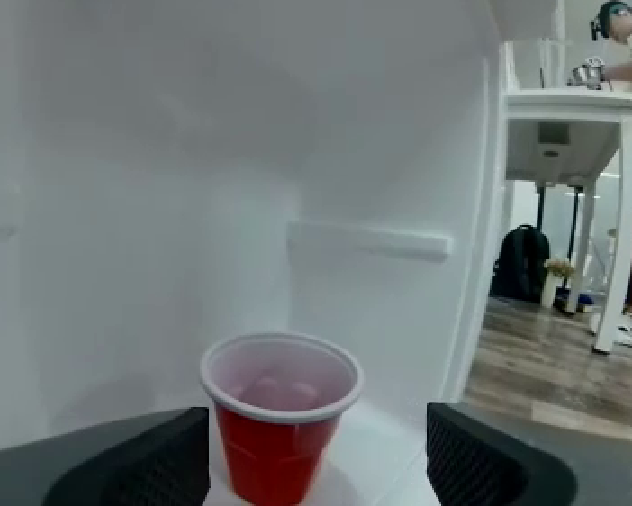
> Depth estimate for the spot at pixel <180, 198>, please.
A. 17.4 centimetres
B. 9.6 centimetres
A. 17.4 centimetres
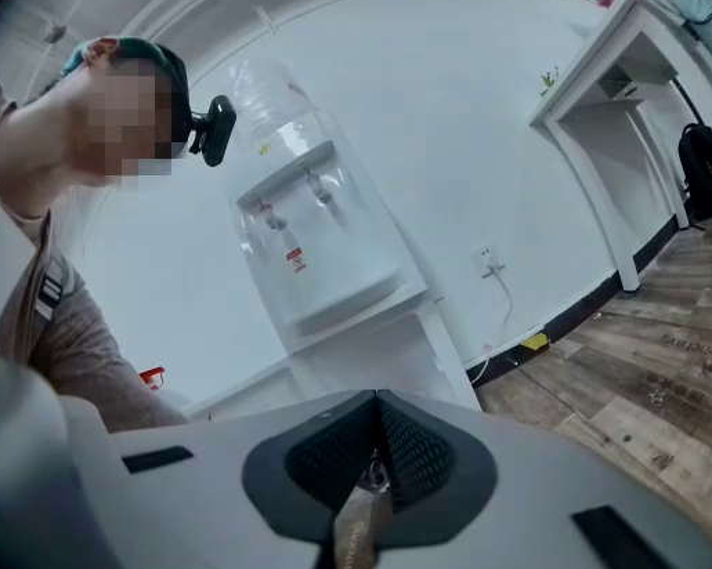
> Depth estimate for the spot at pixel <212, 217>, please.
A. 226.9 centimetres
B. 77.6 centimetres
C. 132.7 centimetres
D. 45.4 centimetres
B. 77.6 centimetres
